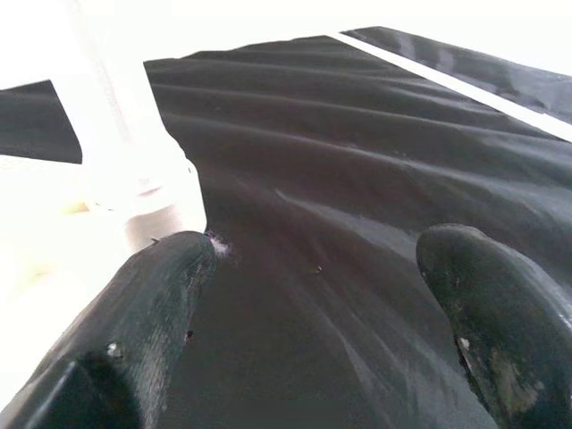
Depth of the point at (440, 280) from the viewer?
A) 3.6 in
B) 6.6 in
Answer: A
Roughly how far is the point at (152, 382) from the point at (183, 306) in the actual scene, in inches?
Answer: 0.6 in.
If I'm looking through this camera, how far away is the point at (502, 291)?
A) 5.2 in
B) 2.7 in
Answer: B
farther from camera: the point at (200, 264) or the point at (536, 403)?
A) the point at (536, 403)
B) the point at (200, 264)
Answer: B
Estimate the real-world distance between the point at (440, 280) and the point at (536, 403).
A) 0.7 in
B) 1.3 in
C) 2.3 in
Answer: B
